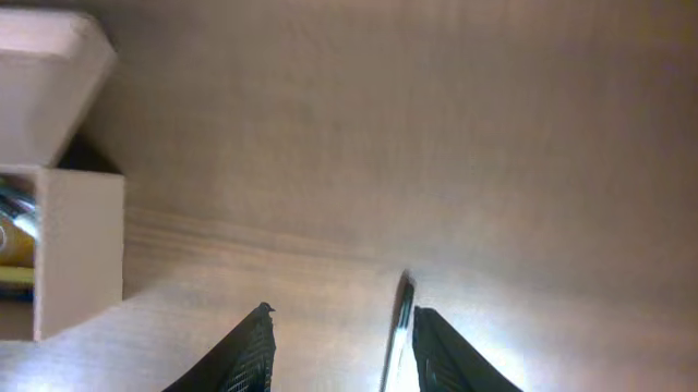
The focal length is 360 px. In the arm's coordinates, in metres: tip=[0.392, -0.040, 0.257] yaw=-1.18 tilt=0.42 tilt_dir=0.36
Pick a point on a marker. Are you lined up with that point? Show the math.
Marker: pixel (398, 326)
Going straight down, the gripper lands at: (344, 227)
Offset right in the image ~ 0.057 m
Offset up in the image ~ -0.103 m
Image right, in the arm's axes = (cos(yaw), sin(yaw)) = (cos(-1.18), sin(-1.18)) = (0.381, -0.925)
Image up, in the arm's axes = (-sin(yaw), cos(yaw)) = (0.925, 0.381)
Move = offset right * image right + offset up * image up = 0.057 * (0.381, -0.925) + (-0.103) * (0.925, 0.381) = (-0.074, -0.092) m
New position = tip + move = (0.392, -0.040) + (-0.074, -0.092) = (0.318, -0.132) m
Distance to move = sqrt((-0.074)**2 + (-0.092)**2) = 0.118 m
Lined up (within 0.02 m)? 0.118 >= 0.02, so no
